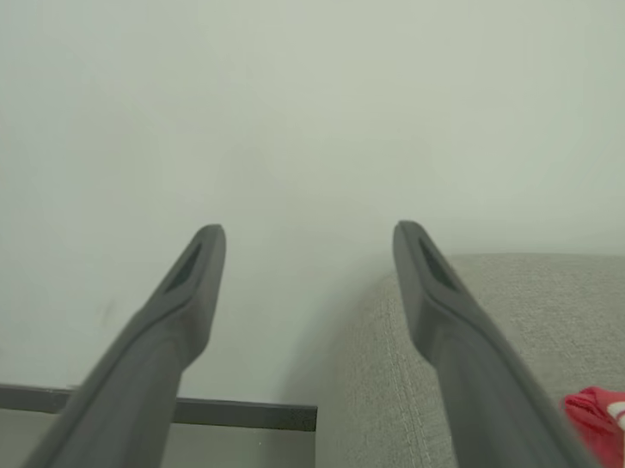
**Work out how far the surface at (369, 162) is from the camera's viewpoint. [cm] Just the number.**
37.7

**what depth is the surface at (107, 230) at
[cm] Just the number.**
39.7

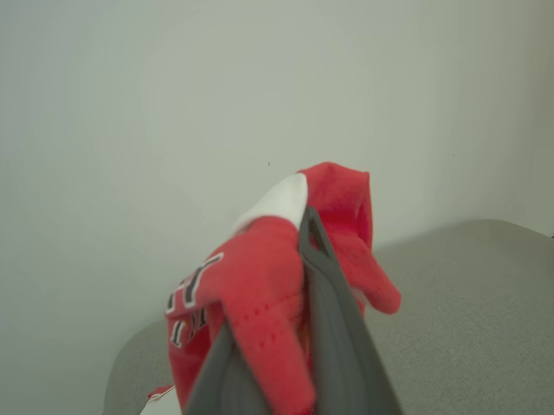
**Work out how far the surface at (81, 199) is from the camera's viewpoint. [cm] Just the number.**
38.5

**what depth is the surface at (398, 375) at
[cm] Just the number.**
34.1

